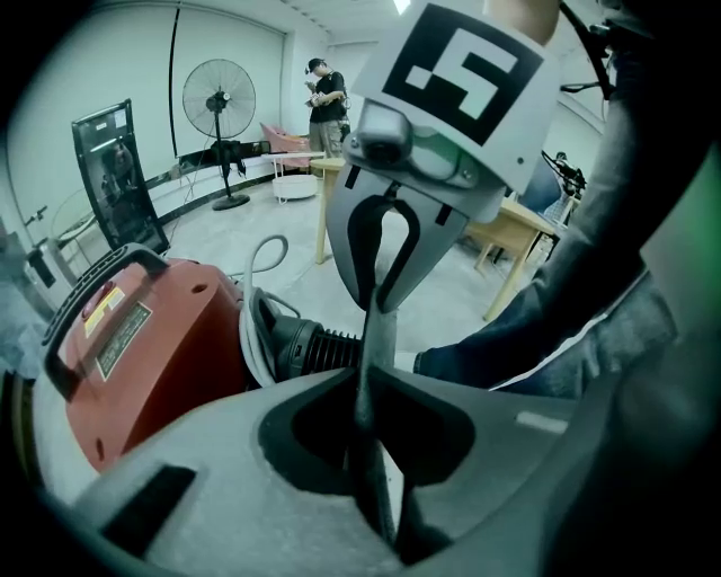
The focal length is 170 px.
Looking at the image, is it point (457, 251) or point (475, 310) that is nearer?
point (475, 310)

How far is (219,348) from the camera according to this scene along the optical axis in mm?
86

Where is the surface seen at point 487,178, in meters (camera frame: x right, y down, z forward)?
(0.075, -0.062, 0.076)

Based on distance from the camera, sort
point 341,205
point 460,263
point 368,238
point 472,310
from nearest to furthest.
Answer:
point 341,205
point 368,238
point 472,310
point 460,263

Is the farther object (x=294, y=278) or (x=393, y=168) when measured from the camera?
(x=294, y=278)

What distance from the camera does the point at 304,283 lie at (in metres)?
0.752

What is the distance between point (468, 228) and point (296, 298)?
2.271 ft

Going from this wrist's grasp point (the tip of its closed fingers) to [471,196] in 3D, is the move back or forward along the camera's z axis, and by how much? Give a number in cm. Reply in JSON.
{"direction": "back", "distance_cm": 2.6}

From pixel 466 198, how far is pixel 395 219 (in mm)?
1436

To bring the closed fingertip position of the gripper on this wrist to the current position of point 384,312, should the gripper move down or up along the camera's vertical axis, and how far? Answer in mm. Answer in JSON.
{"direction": "up", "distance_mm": 28}

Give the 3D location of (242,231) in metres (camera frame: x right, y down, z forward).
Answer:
(-0.850, -0.377, 1.062)

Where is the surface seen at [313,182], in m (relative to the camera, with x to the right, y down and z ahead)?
(-0.473, -1.042, 1.559)

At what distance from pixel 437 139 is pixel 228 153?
8.883ft

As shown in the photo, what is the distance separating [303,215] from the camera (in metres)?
1.306

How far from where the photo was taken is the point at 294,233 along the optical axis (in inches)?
42.48

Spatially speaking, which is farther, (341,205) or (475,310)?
(475,310)

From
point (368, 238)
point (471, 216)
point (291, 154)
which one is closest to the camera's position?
point (471, 216)

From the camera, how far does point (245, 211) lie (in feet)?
4.417

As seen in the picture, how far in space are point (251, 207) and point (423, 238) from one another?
1.839 m

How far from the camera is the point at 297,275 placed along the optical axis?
0.784 meters

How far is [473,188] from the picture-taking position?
8.2 cm

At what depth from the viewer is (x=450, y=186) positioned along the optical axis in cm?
8.6

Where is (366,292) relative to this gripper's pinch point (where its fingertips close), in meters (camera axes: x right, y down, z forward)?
(-0.002, -0.046, 0.036)

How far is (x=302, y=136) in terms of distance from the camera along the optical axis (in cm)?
234.1

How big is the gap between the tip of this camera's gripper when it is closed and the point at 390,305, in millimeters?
48

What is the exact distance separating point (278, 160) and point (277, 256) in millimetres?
1529
